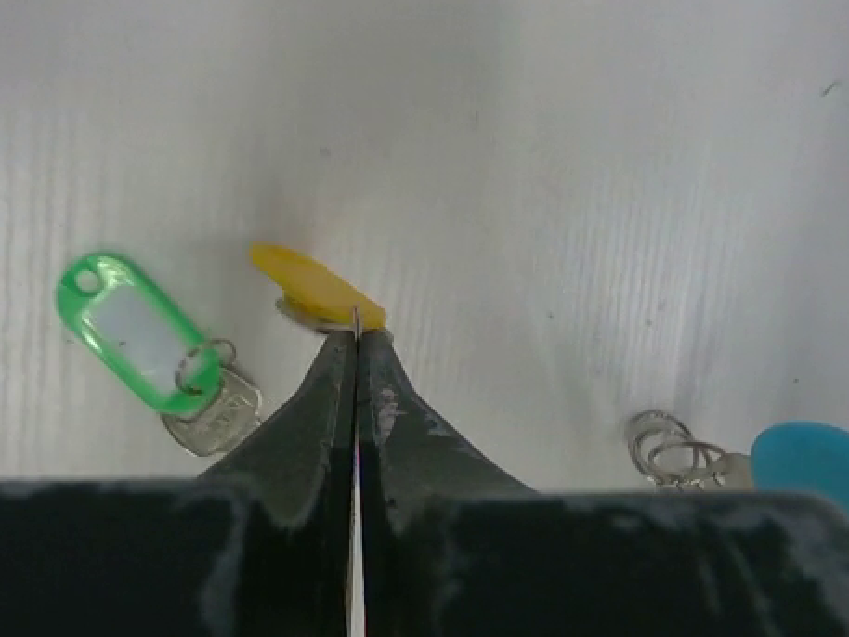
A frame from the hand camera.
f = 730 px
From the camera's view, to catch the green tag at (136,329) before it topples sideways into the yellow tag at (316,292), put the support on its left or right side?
right
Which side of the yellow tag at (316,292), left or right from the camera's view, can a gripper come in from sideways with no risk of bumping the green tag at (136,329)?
right
